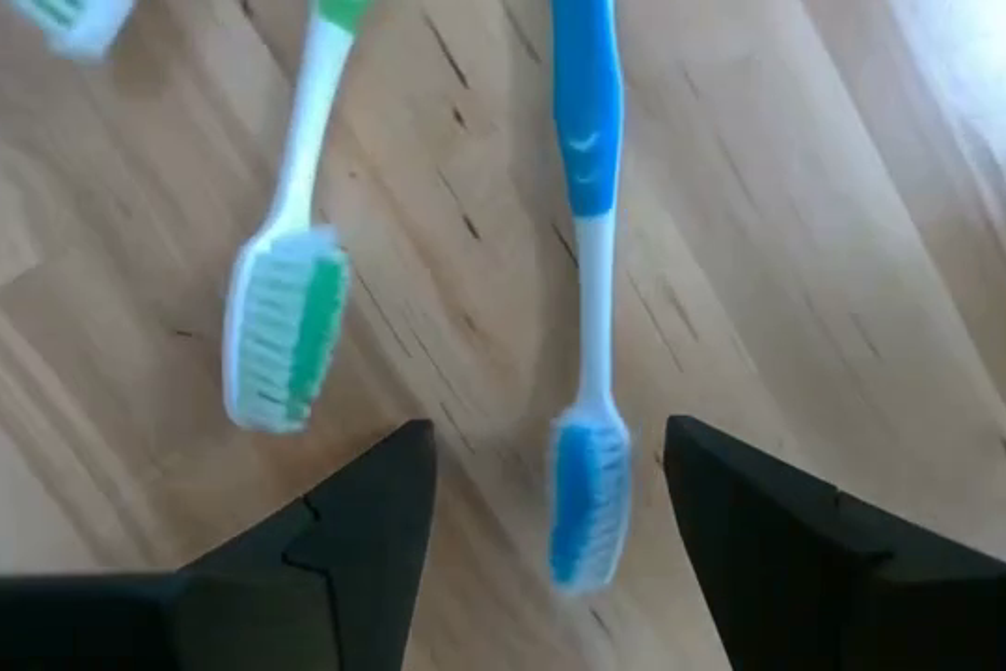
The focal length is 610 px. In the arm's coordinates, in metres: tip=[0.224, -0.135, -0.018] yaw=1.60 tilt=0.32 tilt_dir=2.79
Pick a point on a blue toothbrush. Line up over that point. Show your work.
Blue toothbrush: at (587, 280)
Going straight down, the gripper lands at: (560, 438)
Error right in the picture ≈ 0.003 m
Error up in the picture ≈ 0.028 m
Picture right, in the arm's axes = (cos(yaw), sin(yaw)) = (cos(1.60), sin(1.60)) = (-0.029, 1.000)
Picture up, in the arm's axes = (-sin(yaw), cos(yaw)) = (-1.000, -0.029)
Move = error right * picture right + error up * picture up = 0.003 * (-0.029, 1.000) + 0.028 * (-1.000, -0.029) = (-0.028, 0.002) m
Target = tip + move = (0.224, -0.135) + (-0.028, 0.002) = (0.196, -0.133) m
Length of the move = sqrt((-0.028)^2 + 0.002^2) = 0.028 m
Lined up already (within 0.02 m)? 0.028 >= 0.02, so no
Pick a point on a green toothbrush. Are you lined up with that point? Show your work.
Green toothbrush: at (291, 280)
Going straight down, the gripper lands at: (560, 438)
Error right in the picture ≈ -0.045 m
Error up in the picture ≈ 0.027 m
Picture right, in the arm's axes = (cos(yaw), sin(yaw)) = (cos(1.60), sin(1.60)) = (-0.029, 1.000)
Picture up, in the arm's axes = (-sin(yaw), cos(yaw)) = (-1.000, -0.029)
Move = error right * picture right + error up * picture up = -0.045 * (-0.029, 1.000) + 0.027 * (-1.000, -0.029) = (-0.026, -0.046) m
Target = tip + move = (0.224, -0.135) + (-0.026, -0.046) = (0.198, -0.181) m
Length of the move = sqrt((-0.026)^2 + (-0.046)^2) = 0.053 m
Lined up (within 0.02 m)? 0.053 >= 0.02, so no
